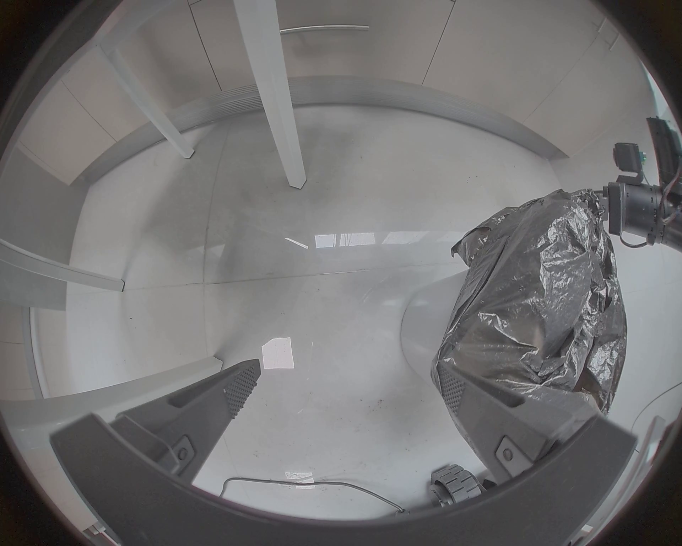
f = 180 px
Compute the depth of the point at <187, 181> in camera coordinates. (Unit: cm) 32.4 cm
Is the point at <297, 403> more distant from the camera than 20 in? no
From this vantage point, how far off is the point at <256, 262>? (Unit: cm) 30.3 cm
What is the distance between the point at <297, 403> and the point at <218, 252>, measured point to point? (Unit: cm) 30.3 cm
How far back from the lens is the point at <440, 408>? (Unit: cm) 27.5 cm
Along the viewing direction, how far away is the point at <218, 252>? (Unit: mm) 301 mm
